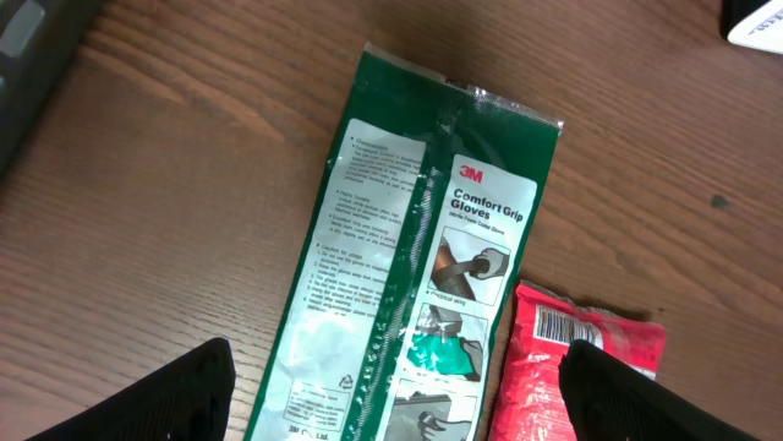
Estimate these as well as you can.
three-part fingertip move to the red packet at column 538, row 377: 3 inches right, 5 inches down, 4 inches forward.
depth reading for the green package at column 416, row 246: 9 inches.
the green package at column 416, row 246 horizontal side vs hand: Right.
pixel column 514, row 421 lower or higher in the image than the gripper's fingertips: Lower.
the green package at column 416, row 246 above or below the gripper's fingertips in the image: Above.
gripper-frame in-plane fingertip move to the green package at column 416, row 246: 1 inch right, 2 inches down.
